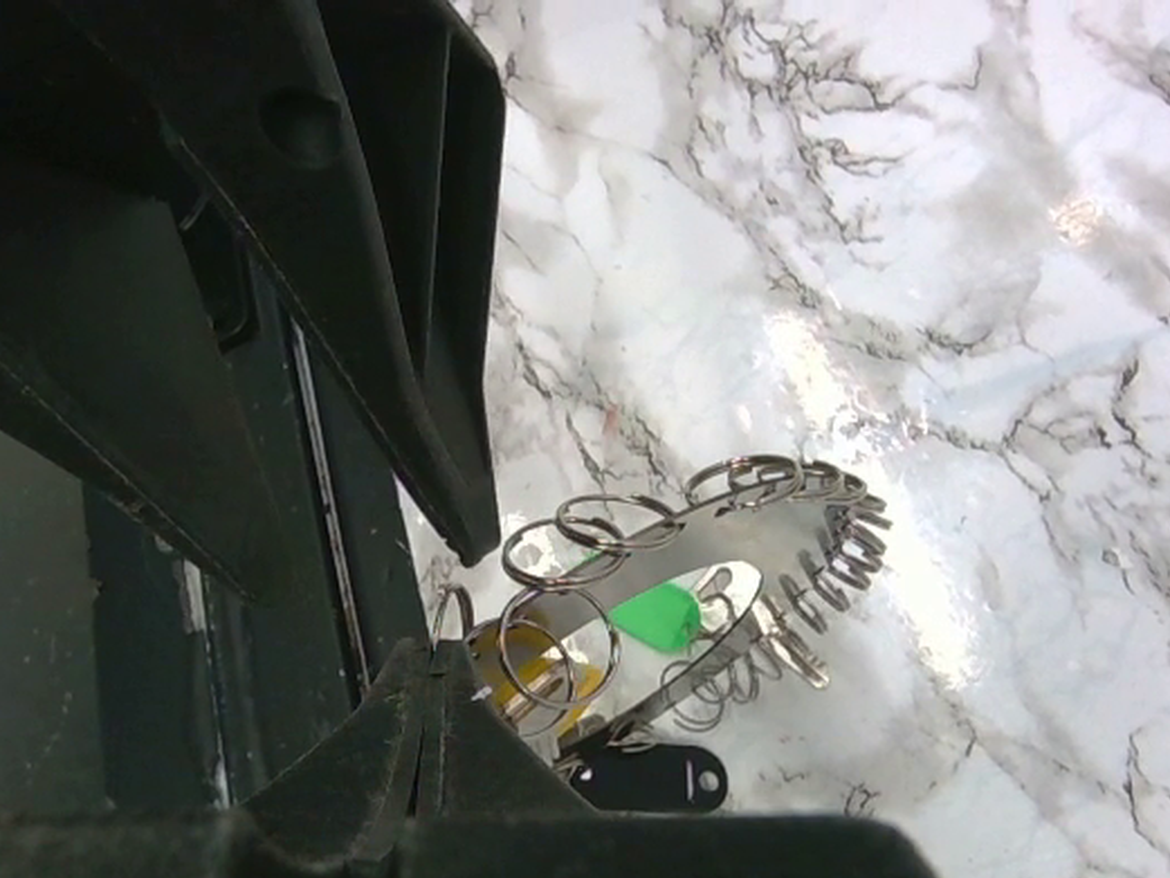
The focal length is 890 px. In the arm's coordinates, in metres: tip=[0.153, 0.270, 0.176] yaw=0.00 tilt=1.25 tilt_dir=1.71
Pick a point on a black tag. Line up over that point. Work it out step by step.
Black tag: at (645, 778)
Going straight down, the gripper lands at: (640, 754)
Error right in the image ≈ 0.001 m
Error up in the image ≈ -0.007 m
Image right, in the arm's axes = (cos(yaw), sin(yaw)) = (cos(0.00), sin(0.00)) = (1.000, 0.000)
Image up, in the arm's axes = (-sin(yaw), cos(yaw)) = (0.000, 1.000)
Move = error right · image right + error up · image up = 0.001 · (1.000, 0.000) + (-0.007) · (0.000, 1.000) = (0.001, -0.007) m
New position = tip + move = (0.153, 0.270) + (0.001, -0.007) = (0.154, 0.263) m
Length of the move = √(0.001² + (-0.007)²) = 0.007 m
Already lined up (within 0.02 m)? 0.007 < 0.02, so yes
